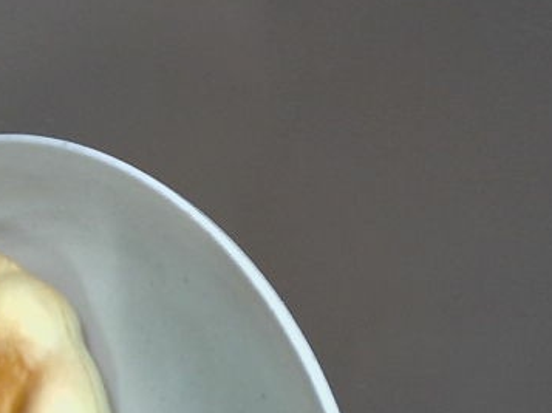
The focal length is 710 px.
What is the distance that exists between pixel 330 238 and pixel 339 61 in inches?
2.63

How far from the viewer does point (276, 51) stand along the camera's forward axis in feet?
0.903

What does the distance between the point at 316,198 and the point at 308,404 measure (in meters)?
0.111

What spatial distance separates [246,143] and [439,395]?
0.117 metres

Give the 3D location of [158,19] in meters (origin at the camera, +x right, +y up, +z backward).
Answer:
(-0.048, 0.077, -0.294)

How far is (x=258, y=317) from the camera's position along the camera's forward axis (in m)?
0.174

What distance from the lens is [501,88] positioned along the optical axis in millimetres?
244

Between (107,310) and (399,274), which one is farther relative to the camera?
(399,274)

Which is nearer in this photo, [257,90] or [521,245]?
[521,245]

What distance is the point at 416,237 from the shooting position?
0.254 m

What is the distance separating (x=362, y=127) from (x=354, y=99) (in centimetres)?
1.1

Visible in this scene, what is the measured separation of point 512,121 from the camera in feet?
0.797

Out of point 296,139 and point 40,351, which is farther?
point 296,139

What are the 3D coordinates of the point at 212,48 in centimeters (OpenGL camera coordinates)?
(-2.5, 6.3, -28.5)

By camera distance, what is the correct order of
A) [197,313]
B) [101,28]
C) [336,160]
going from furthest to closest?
[101,28], [336,160], [197,313]

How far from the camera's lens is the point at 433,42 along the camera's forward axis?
0.830 ft

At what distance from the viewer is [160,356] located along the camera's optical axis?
19.0 cm

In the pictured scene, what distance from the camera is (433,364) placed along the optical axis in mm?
252

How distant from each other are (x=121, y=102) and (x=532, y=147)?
0.165 m

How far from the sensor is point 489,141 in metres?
0.246

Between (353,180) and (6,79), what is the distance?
16.6 centimetres

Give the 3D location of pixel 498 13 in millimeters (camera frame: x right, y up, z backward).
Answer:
(78, 68, -245)

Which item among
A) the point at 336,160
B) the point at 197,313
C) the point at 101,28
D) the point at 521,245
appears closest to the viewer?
the point at 197,313
